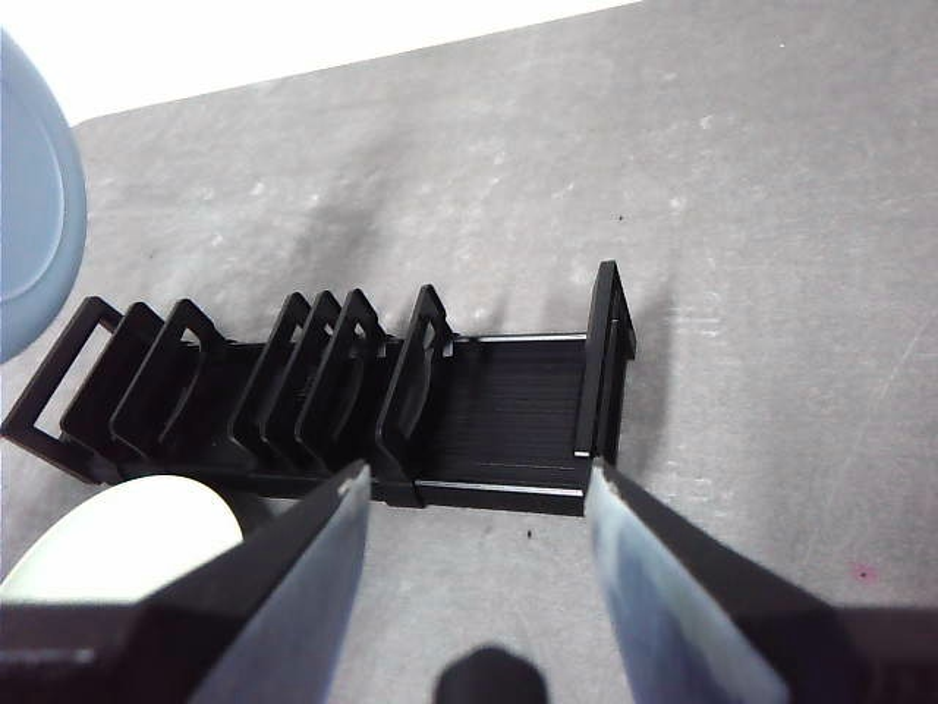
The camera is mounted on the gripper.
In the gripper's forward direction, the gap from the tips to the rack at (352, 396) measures 0.26 m.
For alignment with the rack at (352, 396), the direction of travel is left.
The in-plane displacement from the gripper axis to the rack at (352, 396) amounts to 0.08 m left and 0.10 m down.
